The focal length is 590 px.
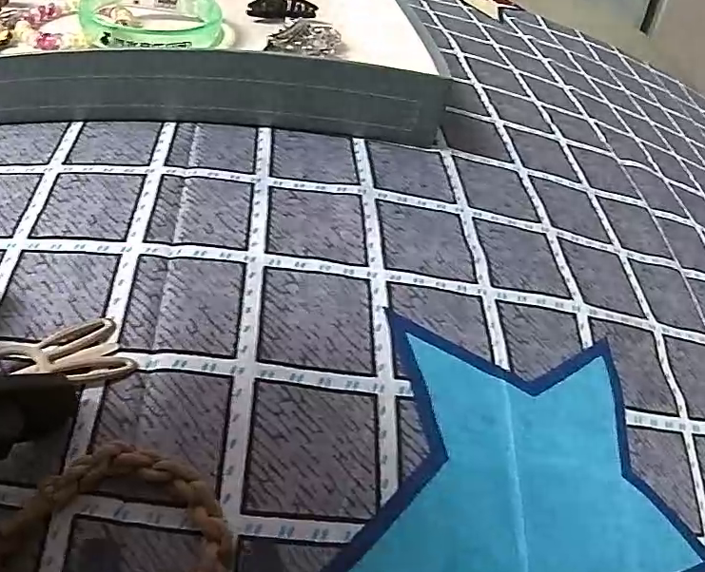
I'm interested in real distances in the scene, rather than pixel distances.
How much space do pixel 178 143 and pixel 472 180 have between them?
0.400 ft

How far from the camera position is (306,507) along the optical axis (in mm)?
131

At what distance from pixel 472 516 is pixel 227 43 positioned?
10.09 inches

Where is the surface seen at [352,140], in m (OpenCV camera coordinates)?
(0.003, -0.063, 0.248)

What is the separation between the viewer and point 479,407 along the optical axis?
166 mm

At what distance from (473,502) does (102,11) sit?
0.965ft

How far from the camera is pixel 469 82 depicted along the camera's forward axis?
32.7cm

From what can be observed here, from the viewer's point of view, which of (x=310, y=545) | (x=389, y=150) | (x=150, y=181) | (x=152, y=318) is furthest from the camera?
(x=389, y=150)

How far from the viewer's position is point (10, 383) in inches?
4.29

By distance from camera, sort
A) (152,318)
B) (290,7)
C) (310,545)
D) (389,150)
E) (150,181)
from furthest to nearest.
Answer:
(290,7), (389,150), (150,181), (152,318), (310,545)

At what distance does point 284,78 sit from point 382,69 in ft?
0.13

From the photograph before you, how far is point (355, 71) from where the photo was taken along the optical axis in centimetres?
22.6

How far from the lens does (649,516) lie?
15.6cm

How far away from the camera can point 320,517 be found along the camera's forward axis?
131 millimetres

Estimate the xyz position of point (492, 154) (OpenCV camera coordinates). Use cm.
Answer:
(6.9, -6.4, 27.1)

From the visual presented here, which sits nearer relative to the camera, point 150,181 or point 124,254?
point 124,254

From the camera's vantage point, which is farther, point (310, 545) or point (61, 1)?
point (61, 1)

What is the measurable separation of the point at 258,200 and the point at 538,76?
26.0 centimetres

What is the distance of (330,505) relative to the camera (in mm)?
133

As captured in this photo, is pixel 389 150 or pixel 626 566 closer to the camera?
pixel 626 566

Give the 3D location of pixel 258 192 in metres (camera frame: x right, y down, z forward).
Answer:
(-0.032, -0.034, 0.208)

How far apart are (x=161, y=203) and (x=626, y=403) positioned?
0.17 meters

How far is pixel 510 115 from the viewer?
30.9cm
